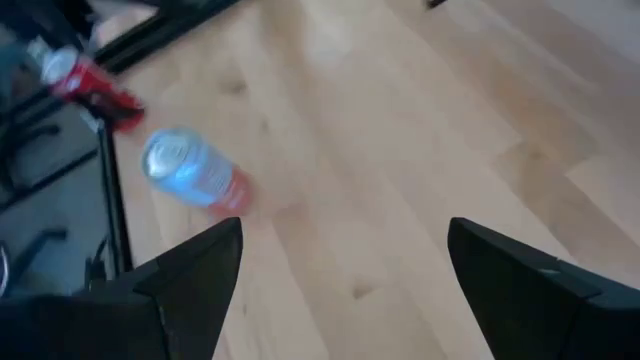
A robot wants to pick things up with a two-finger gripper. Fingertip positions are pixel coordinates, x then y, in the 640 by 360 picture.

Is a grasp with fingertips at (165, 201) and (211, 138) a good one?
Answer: Yes

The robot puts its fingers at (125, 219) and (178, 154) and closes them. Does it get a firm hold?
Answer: No

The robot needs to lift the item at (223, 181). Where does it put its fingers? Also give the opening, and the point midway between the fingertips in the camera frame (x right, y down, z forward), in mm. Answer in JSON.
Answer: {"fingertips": [[162, 202], [214, 136]], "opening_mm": 83, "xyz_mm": [-132, -12, 329]}

